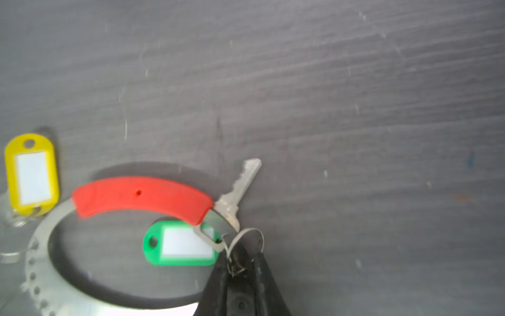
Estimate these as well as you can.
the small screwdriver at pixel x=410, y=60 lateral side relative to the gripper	Not visible
pixel of the green key	x=180, y=247
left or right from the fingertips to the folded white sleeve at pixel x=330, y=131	No folded white sleeve in view
